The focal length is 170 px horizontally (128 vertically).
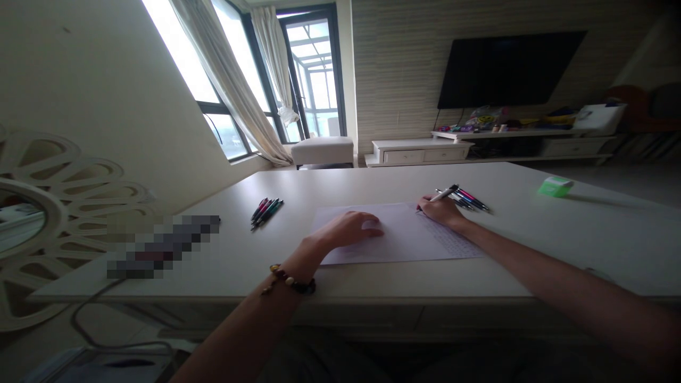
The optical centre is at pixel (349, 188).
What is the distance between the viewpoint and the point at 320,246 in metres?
0.25

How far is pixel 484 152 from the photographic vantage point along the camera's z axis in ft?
5.78

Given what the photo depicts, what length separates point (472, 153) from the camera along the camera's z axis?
69.83 inches

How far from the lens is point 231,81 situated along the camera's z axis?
4.781 feet

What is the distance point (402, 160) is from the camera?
5.377ft

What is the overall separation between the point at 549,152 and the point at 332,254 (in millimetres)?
2619

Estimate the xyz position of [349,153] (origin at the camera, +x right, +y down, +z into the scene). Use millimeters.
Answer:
(2, -539, 1955)

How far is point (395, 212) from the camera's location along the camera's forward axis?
41.8 cm

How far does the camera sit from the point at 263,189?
6.963 feet

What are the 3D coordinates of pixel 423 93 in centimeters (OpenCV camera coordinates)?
(76.8, -130.3, 174.3)

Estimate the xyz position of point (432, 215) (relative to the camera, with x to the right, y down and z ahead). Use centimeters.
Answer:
(16.9, 7.3, 34.2)

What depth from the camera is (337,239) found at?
266 millimetres

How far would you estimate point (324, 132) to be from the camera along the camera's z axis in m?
5.34
